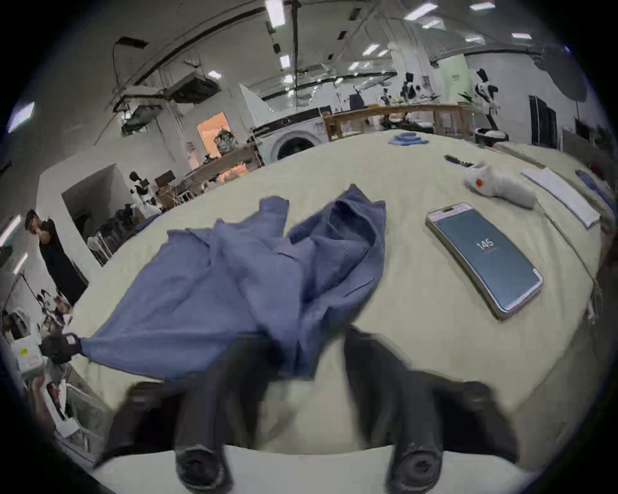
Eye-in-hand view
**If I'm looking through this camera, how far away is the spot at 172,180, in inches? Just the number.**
173.4

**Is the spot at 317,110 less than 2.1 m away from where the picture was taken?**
yes

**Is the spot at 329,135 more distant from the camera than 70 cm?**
yes

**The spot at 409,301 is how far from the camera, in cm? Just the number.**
13.2

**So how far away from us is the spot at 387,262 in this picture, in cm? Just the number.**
17.4

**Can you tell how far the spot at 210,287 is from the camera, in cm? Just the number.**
21.7

